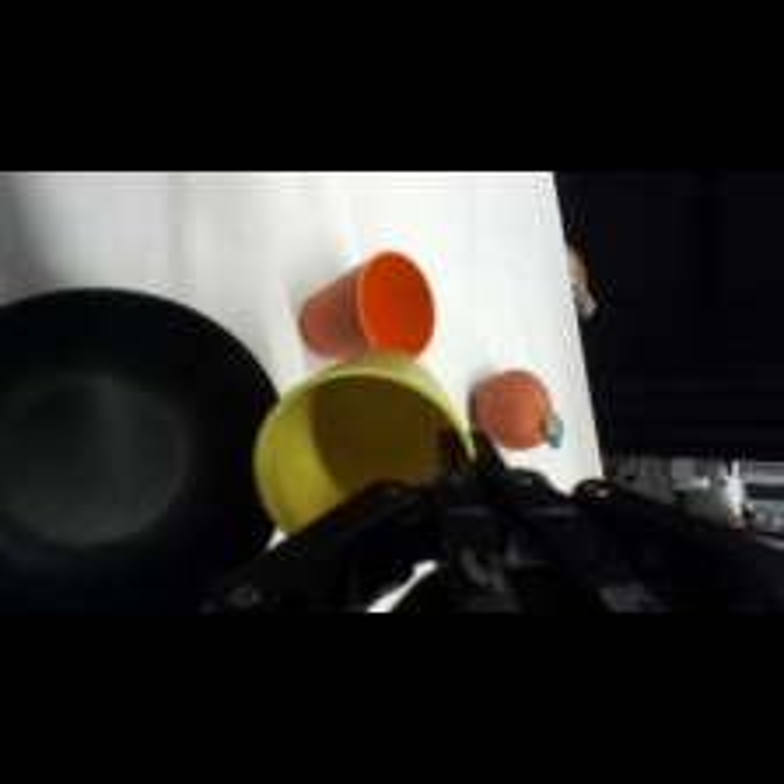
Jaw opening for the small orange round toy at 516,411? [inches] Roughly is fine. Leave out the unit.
3
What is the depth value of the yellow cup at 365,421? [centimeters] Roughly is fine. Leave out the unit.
21
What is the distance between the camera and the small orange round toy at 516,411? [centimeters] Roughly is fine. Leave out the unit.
45
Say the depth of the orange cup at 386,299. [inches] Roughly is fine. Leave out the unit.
14
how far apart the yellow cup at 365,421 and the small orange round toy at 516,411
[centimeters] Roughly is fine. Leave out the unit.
29
